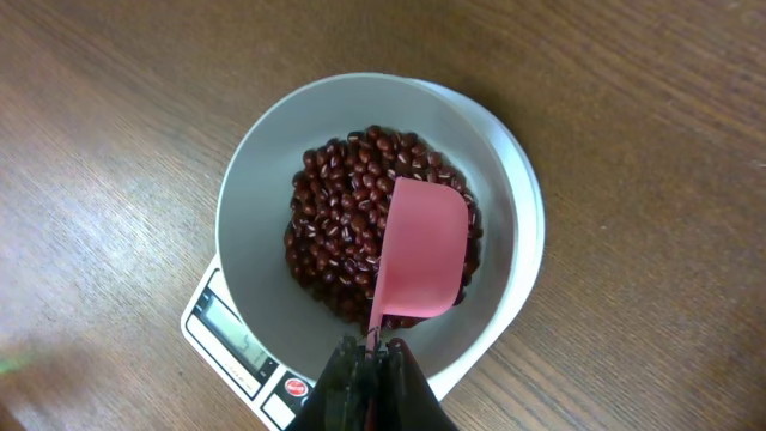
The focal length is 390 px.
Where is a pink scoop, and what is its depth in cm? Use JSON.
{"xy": [426, 223], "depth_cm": 12.3}
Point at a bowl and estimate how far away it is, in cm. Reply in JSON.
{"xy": [347, 102], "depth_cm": 16.2}
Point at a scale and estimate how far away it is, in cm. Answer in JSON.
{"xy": [272, 389], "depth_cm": 23.4}
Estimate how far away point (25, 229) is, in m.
0.326
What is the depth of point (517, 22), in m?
0.213
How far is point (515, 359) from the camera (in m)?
0.211
